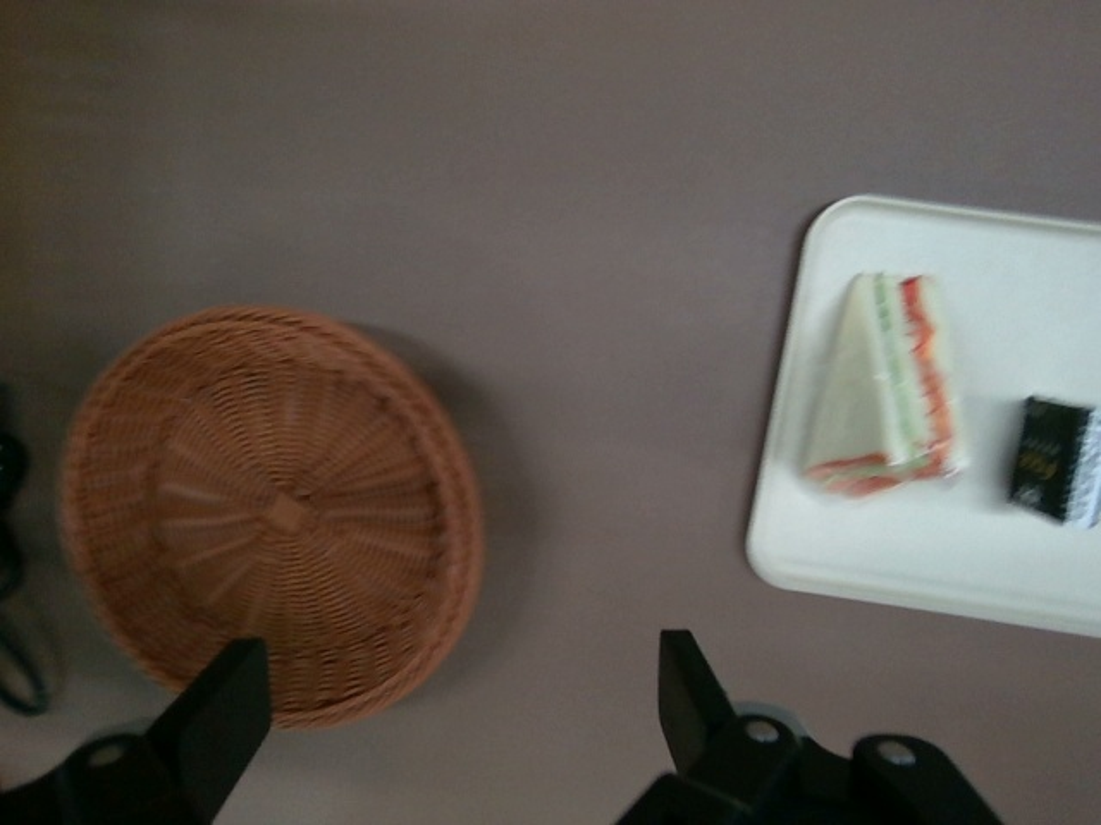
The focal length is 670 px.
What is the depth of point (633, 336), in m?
0.46
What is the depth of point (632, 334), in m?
0.46
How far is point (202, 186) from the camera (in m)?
0.47
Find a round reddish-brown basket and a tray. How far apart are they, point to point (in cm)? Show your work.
Round reddish-brown basket: pixel (269, 485), depth ≈ 48.6 cm
Tray: pixel (931, 545), depth ≈ 46.2 cm
Difference in the image plane ≈ 47.3 cm
Depth difference = 48.6 - 46.2 = 2.4 cm
Straight-line distance = √(difference in the image plane² + depth difference²) = √(47.3² + 2.4²) = 47.4 cm
